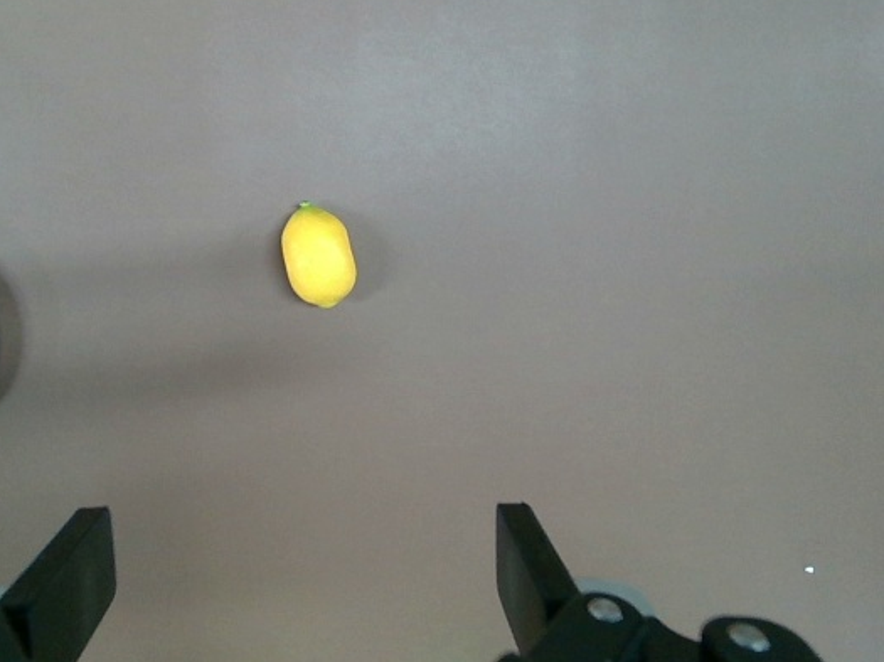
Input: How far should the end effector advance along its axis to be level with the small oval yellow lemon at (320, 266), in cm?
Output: 38.4 cm.
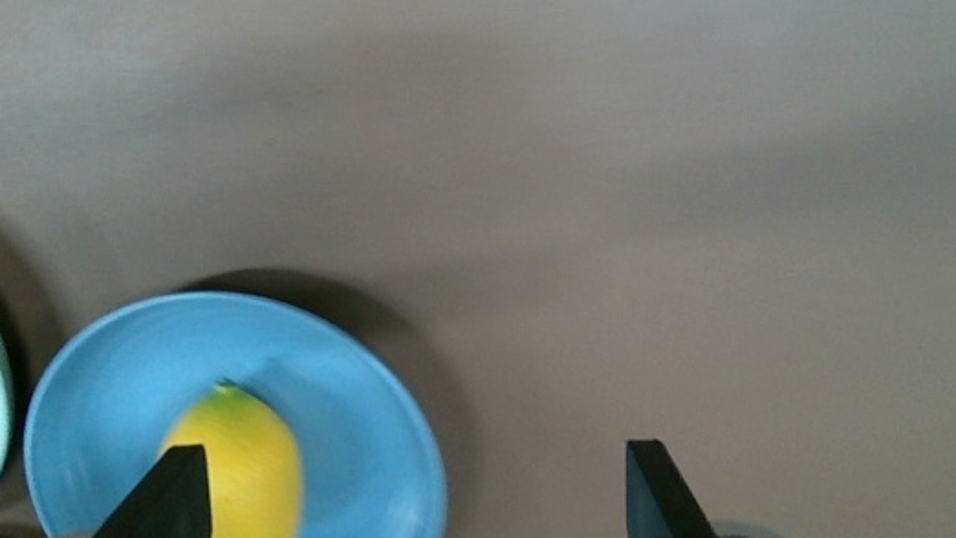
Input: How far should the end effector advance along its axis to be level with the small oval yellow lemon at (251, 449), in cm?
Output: 13.0 cm.
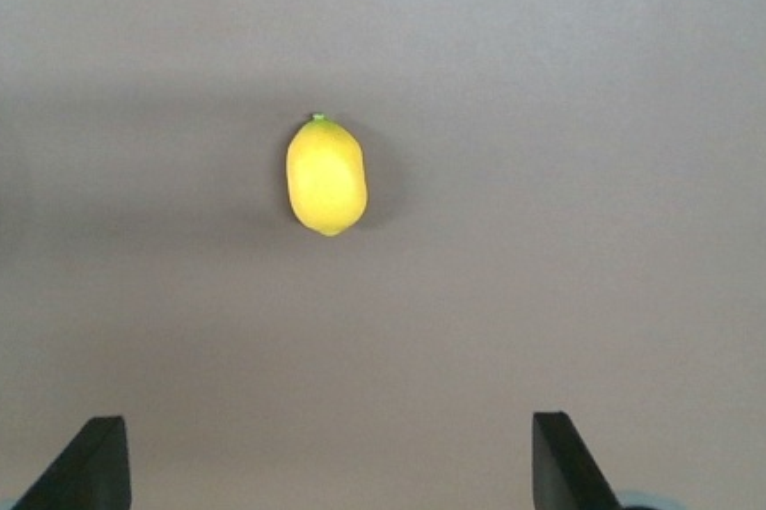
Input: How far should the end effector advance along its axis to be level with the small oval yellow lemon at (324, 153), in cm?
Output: 34.2 cm.
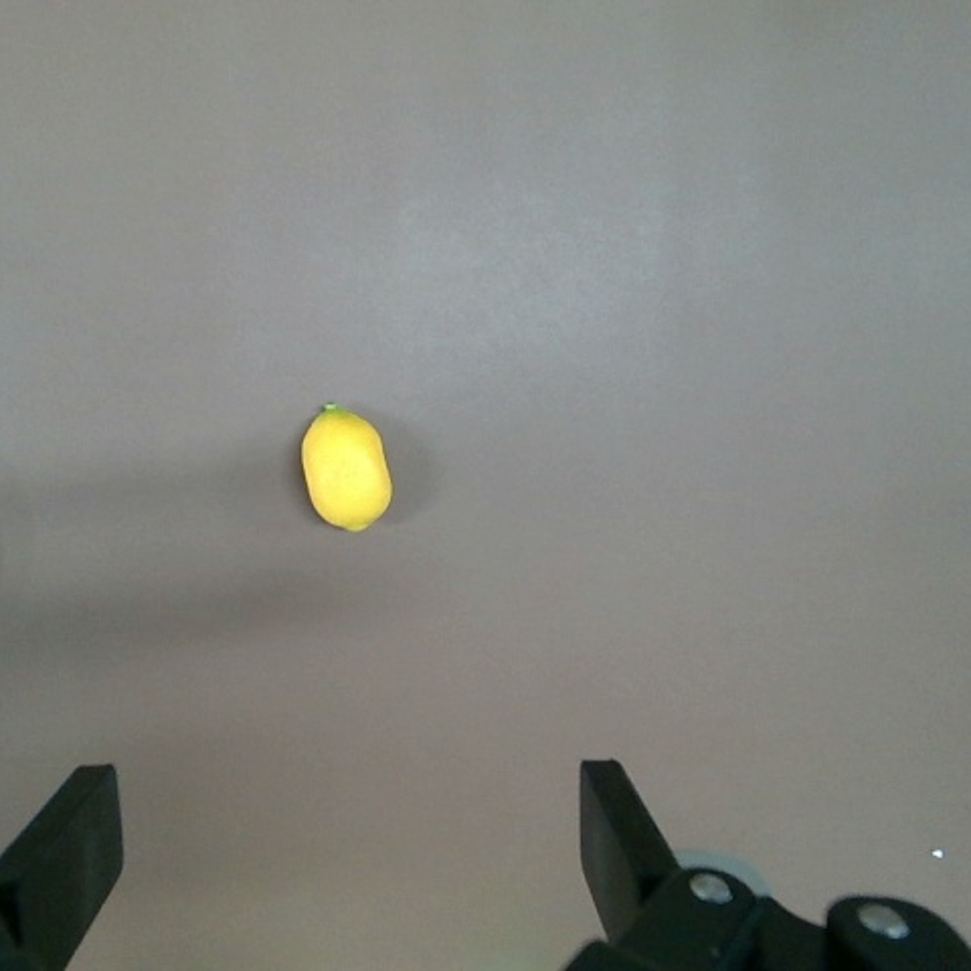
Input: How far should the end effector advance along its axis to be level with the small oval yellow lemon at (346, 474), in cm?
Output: 38.1 cm.
